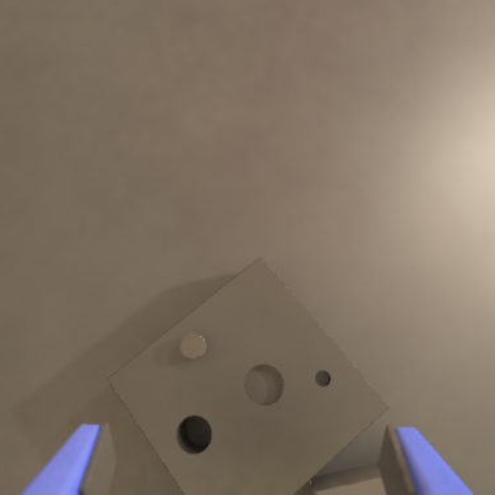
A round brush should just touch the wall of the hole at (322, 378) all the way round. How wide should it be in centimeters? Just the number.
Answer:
1.1
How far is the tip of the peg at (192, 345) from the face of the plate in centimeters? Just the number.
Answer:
0.9
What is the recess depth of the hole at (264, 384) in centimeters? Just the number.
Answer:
0.5
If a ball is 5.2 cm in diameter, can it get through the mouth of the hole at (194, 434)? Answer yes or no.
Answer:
No
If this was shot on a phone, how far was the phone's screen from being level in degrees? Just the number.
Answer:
16
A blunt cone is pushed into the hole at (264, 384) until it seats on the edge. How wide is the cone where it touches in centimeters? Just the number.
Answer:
2.7
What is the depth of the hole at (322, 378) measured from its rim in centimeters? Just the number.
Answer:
0.8
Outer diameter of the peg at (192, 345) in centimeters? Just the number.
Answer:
1.7
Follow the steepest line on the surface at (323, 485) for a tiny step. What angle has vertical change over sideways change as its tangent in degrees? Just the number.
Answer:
89
